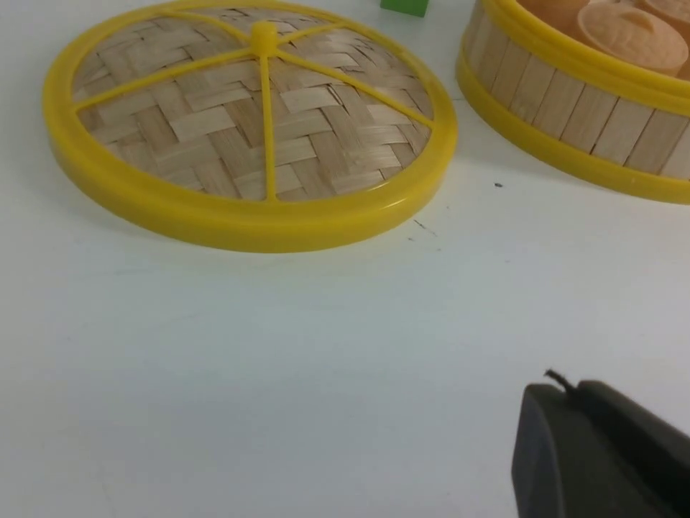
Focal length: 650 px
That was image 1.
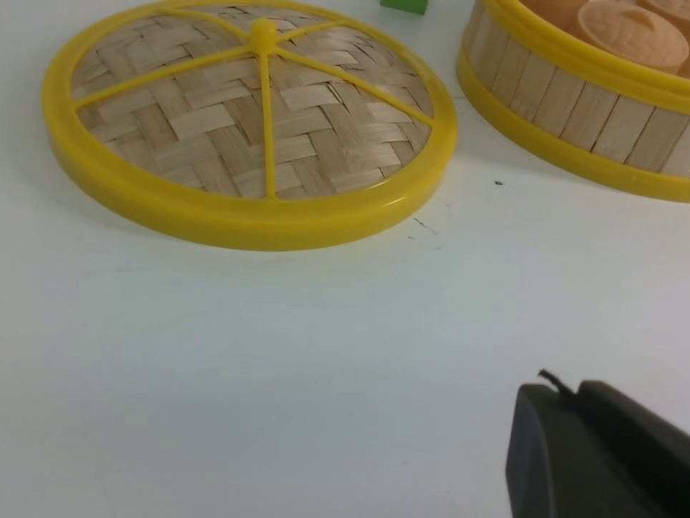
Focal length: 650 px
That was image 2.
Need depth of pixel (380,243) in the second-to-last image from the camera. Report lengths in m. 0.306 m
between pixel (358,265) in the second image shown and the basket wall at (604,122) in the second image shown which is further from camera the basket wall at (604,122) in the second image shown
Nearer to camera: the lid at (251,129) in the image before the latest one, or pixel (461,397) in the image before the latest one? pixel (461,397) in the image before the latest one
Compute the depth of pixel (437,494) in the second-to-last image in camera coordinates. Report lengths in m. 0.219 m
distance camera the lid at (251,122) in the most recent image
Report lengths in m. 0.308 m
